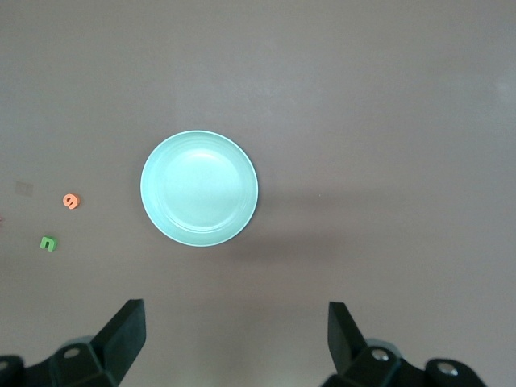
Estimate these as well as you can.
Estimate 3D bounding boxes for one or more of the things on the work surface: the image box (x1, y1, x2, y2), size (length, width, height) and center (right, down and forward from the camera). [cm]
light turquoise plate: [140, 131, 258, 247], [19.4, 19.3, 2.1], [-9.9, -0.8, 54.1] cm

